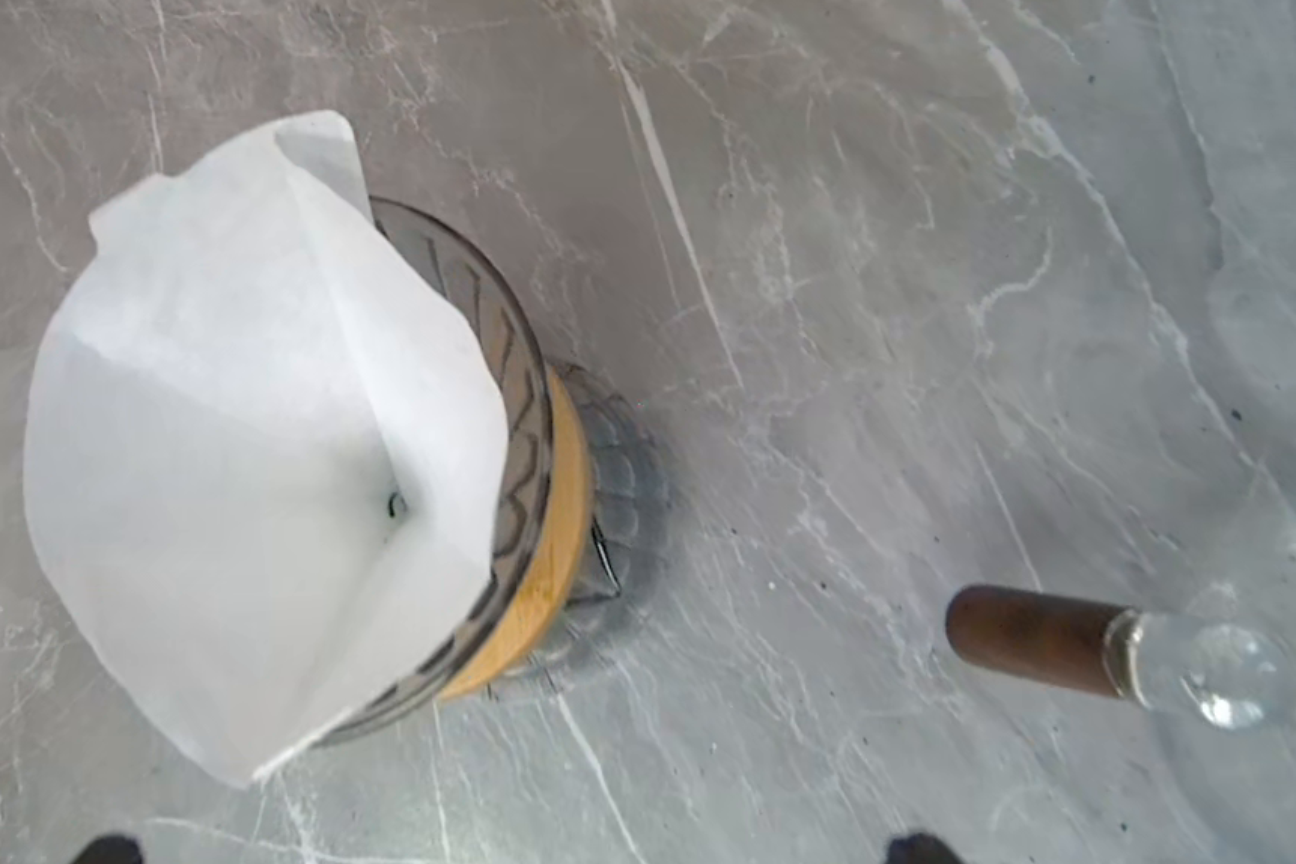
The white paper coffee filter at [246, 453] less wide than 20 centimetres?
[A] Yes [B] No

[A]

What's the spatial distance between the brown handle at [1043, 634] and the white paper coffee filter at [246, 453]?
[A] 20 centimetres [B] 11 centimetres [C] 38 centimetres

[A]

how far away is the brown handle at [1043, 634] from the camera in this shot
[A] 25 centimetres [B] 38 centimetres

[A]

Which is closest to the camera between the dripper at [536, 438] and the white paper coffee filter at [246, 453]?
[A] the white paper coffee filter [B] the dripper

[B]

